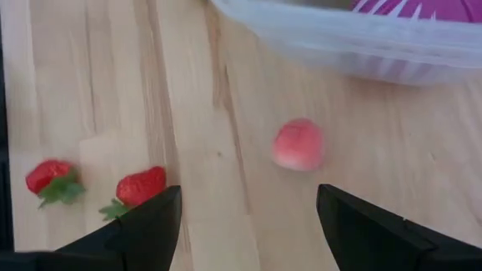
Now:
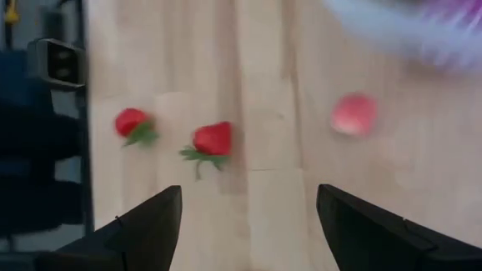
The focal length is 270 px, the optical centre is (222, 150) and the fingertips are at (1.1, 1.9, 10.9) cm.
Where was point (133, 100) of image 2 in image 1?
[56, 148]
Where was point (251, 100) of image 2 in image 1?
[184, 138]
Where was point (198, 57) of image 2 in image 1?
[123, 93]
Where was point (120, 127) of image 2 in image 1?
[31, 186]
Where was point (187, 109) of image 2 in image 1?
[114, 154]
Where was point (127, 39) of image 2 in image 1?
[46, 81]
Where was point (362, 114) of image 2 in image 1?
[309, 143]
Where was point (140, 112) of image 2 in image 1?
[60, 162]
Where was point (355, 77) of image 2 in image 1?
[296, 101]
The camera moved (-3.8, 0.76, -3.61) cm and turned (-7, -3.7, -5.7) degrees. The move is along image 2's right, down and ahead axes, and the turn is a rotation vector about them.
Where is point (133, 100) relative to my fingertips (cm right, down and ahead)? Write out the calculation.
Match in image 1: (56, 148)
Lens distortion: small
With the camera's turn undone = (56, 148) rotated by (7, 3.7, 5.7) degrees = (80, 100)
Disparity in x = 80 − 133 = -53 px
Pixels from centre = 80 − 222 = -142 px
Depth = (focal length × move right − pixels from centre × move ahead) / disparity = (270 × (-3.8) − (-142) × (-3.61)) / (-53) = (-1026 − 512.62) / (-53) = -1538.62 / (-53) = 29.0 cm
Right of the camera = (x − centre x) × depth / focal length = (133 − 222) × 29.0 / 270 = -9.6 cm
Down from the camera = (y − centre y) × depth / focal length = (100 − 150) × 29.0 / 270 = -5.4 cm
Offset = (right, down, depth) − fingertips = (-9.6, -5.4, 29.0) − (1.1, 1.9, 10.9) = (-10.7, -7.3, 18.1) cm
Would closing now pinch that exact spot? no
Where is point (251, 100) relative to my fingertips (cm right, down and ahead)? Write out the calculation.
Match in image 1: (184, 138)
Lens distortion: small
With the camera's turn undone = (184, 138) rotated by (7, 3.7, 5.7) degrees = (204, 102)
Disparity in x = 204 − 251 = -47 px
Pixels from centre = 204 − 222 = -18 px
Depth = (focal length × move right − pixels from centre × move ahead) / disparity = (270 × (-3.8) − (-18) × (-3.61)) / (-47) = (-1026 − 64.98) / (-47) = -1090.98 / (-47) = 23.2 cm
Right of the camera = (x − centre x) × depth / focal length = (251 − 222) × 23.2 / 270 = 2.5 cm
Down from the camera = (y − centre y) × depth / focal length = (100 − 150) × 23.2 / 270 = -4.3 cm
Offset = (right, down, depth) − fingertips = (2.5, -4.3, 23.2) − (1.1, 1.9, 10.9) = (1.4, -6.2, 12.3) cm
Would closing now pinch that exact spot? no
